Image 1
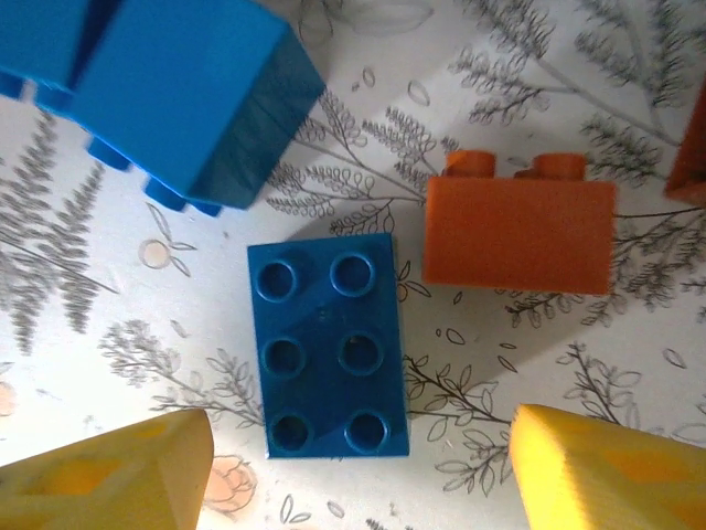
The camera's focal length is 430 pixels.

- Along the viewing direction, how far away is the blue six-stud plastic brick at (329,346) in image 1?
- 9.0 cm
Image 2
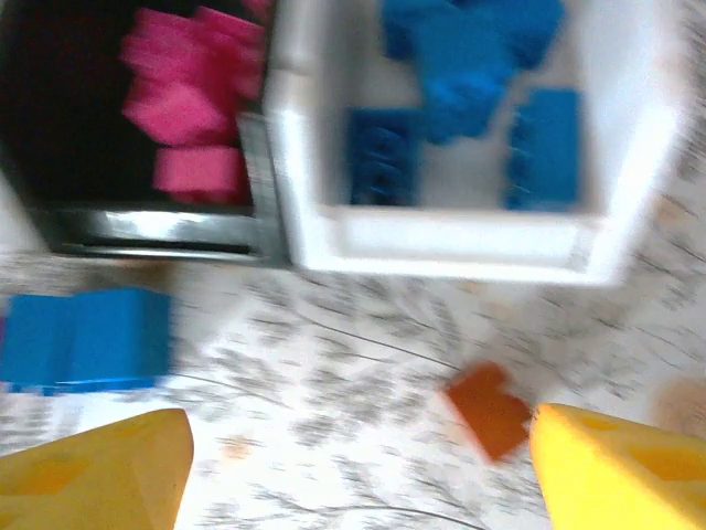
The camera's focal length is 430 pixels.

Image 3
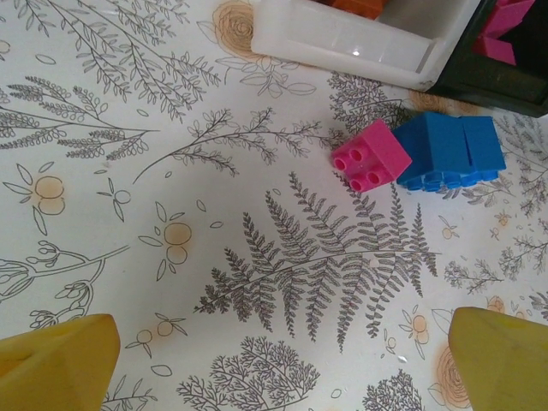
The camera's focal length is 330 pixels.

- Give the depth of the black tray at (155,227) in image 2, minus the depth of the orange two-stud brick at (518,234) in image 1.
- 10.2 cm
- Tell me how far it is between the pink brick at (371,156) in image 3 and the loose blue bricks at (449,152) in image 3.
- 5.9 cm
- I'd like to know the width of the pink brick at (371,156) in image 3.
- 3.6 cm
